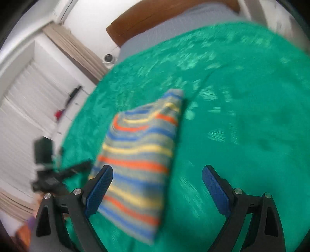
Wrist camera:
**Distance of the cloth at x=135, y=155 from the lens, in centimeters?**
around 19.2 cm

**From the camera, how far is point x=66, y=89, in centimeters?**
around 197.4 cm

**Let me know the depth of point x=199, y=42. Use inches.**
around 14.6 in

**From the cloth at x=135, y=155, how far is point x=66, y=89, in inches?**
around 112.4 in

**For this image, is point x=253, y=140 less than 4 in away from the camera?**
no

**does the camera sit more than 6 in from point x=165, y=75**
yes

